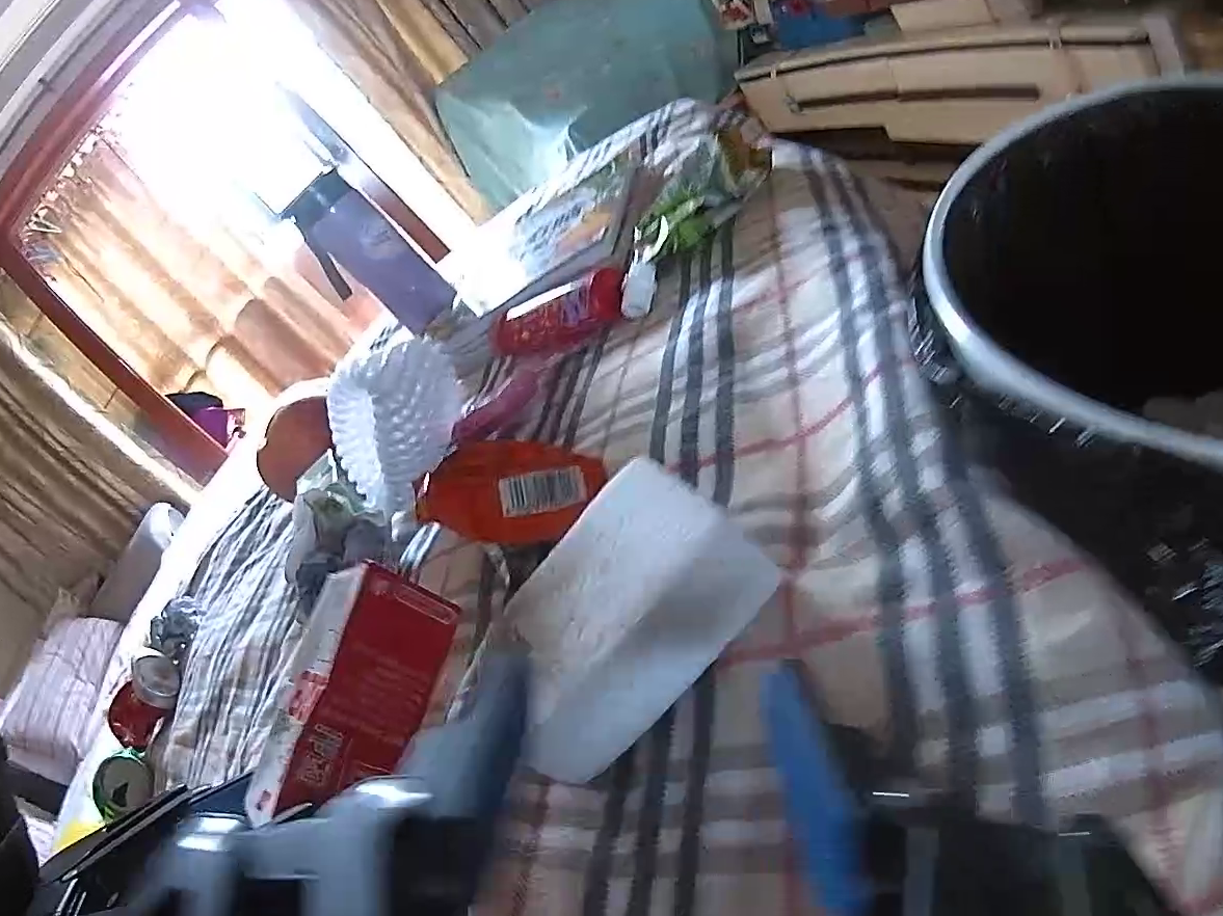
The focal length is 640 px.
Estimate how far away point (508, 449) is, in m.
0.22
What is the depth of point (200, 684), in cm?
39.6
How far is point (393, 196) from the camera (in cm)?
223.7
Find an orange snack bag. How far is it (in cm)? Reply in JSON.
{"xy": [490, 489], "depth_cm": 20.8}
